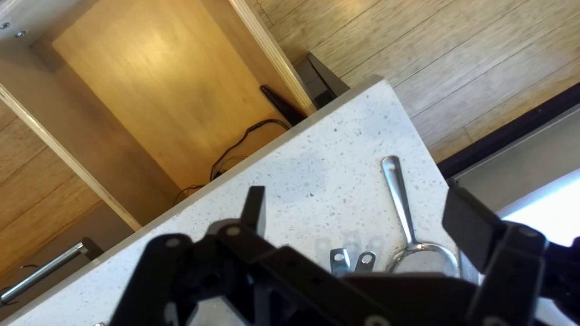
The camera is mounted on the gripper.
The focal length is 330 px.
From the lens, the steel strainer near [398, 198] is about 12.6 in away.
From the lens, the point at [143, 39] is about 16.2 in away.
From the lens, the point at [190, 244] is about 4.2 in away.
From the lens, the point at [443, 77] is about 49.2 in away.
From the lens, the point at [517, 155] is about 48.4 in away.
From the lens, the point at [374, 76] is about 11.9 in away.
